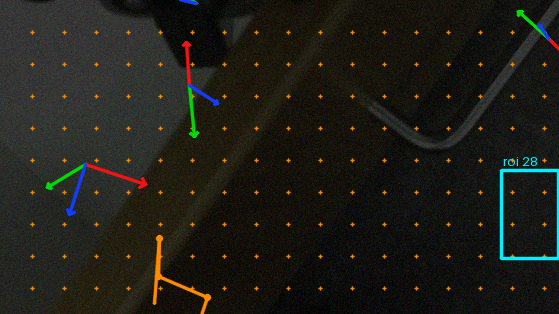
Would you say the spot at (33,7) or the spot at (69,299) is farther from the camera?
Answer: the spot at (33,7)
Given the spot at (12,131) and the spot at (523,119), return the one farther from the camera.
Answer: the spot at (523,119)
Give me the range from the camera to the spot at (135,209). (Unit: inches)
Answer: About 6.0 inches.
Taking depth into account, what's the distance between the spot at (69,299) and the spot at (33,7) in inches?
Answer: Just about 8.3 inches.
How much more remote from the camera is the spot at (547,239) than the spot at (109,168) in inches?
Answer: Estimated 22.0 inches.
